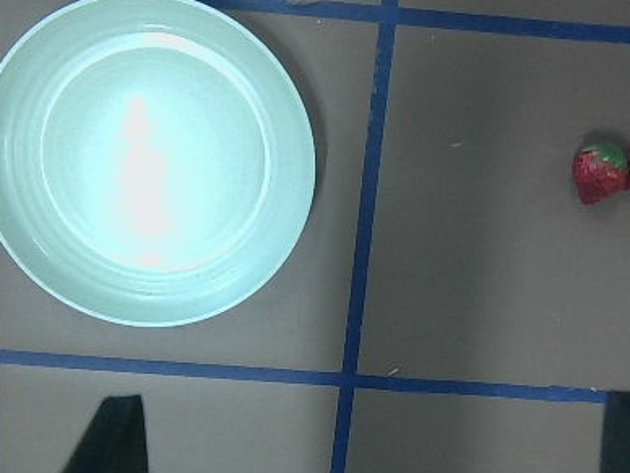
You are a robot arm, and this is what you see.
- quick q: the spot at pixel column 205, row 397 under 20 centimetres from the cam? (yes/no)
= No
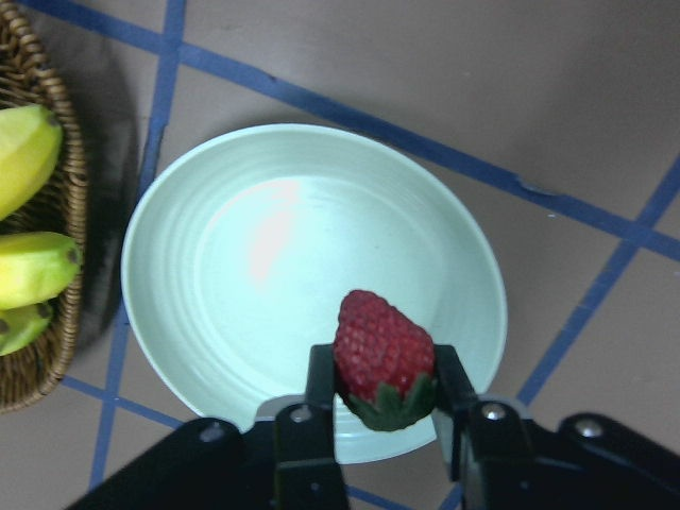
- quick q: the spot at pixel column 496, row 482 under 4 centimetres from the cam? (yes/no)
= No
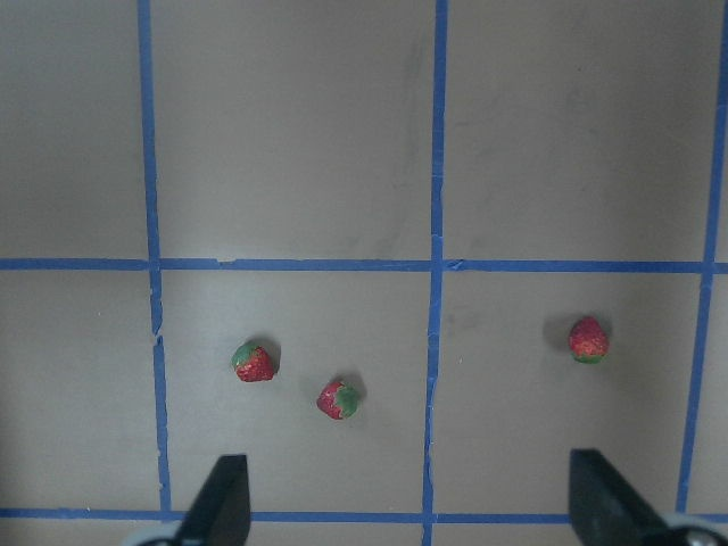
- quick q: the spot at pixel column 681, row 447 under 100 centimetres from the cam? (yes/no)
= Yes
